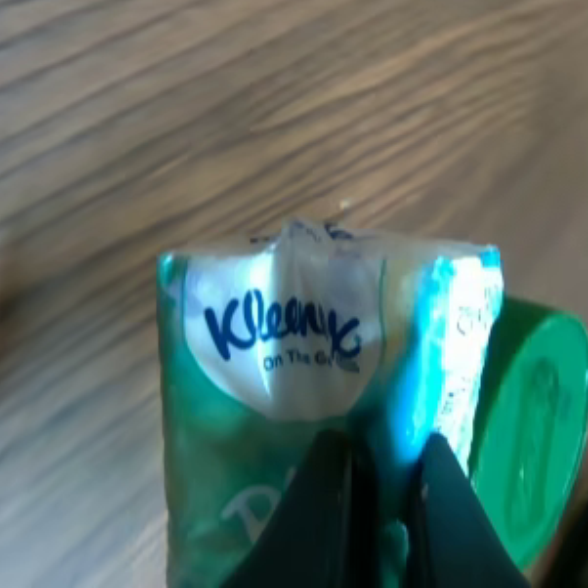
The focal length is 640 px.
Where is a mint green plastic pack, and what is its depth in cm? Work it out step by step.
Position in the image: (325, 321)
Edges: (163, 405), (477, 395)
Size in the image = √((477 − 163)² + (405 − 395)²) = 314 px
Actual size ≈ 4.7 cm
Depth = focal length × actual size ÷ size in the image = 640 × 4.7 ÷ 314 = 9.6 cm
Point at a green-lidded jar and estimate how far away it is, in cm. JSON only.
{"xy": [534, 413], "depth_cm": 14.8}
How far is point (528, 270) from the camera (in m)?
0.330
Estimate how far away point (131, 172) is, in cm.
15.1
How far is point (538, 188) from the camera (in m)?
0.327
